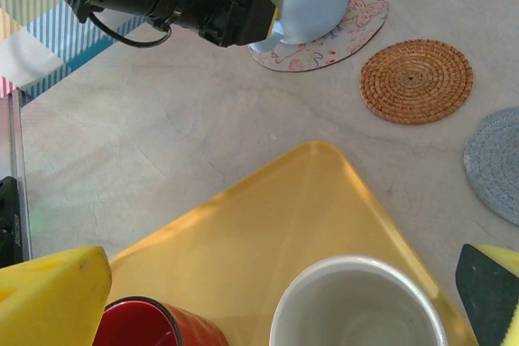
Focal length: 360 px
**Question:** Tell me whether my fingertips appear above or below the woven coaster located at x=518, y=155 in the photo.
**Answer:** Below

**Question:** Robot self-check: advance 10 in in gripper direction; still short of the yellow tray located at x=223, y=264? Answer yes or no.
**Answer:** No

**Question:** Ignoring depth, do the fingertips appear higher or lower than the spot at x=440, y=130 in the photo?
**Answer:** Lower

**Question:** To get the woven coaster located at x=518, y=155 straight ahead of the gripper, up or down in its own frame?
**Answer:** Down

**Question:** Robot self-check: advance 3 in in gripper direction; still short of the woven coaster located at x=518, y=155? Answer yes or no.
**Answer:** Yes

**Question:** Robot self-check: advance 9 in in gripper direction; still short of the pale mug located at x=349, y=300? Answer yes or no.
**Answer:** No

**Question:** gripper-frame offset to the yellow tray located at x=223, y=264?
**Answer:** Left 2.0 in; down 6.9 in; forward 6.4 in

